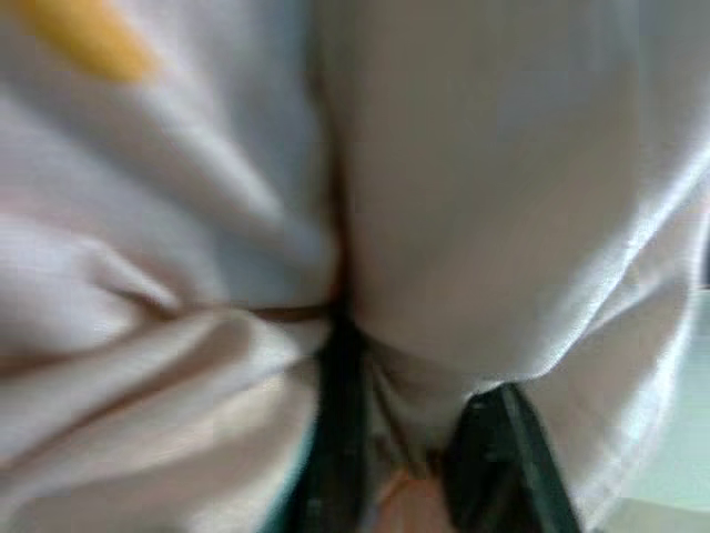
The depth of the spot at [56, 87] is 73 millimeters.
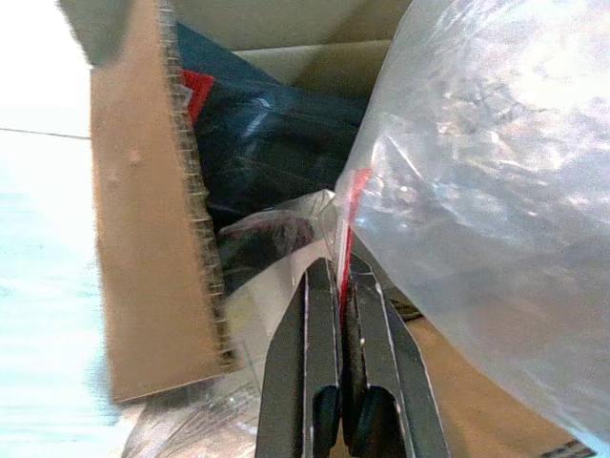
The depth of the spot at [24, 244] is 418 millimeters.
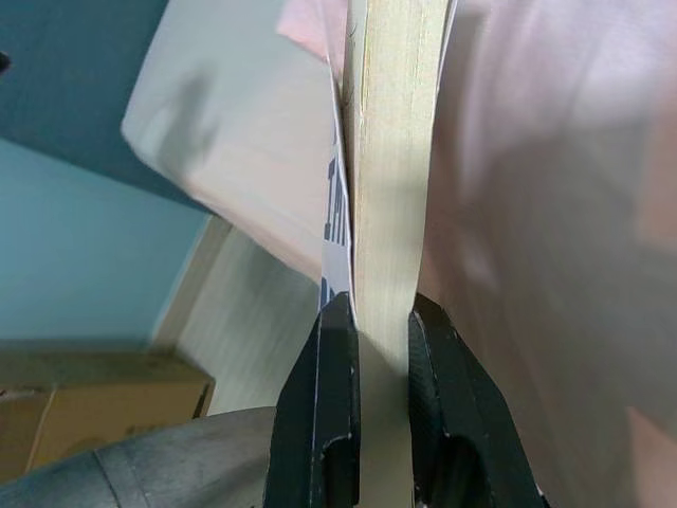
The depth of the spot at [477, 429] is 66 millimeters.
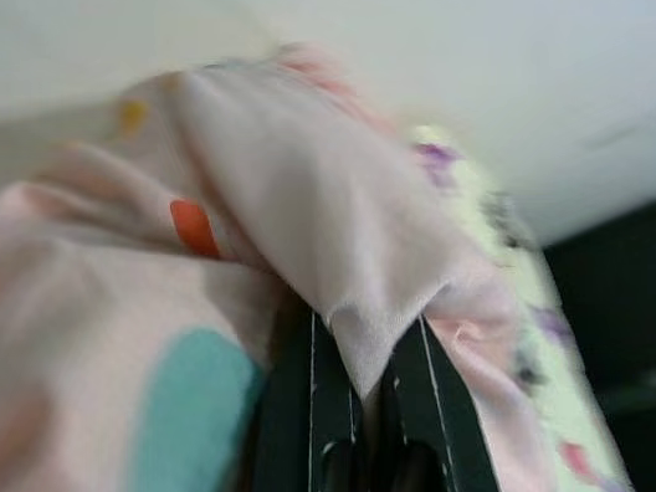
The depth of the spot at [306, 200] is 102 millimeters.
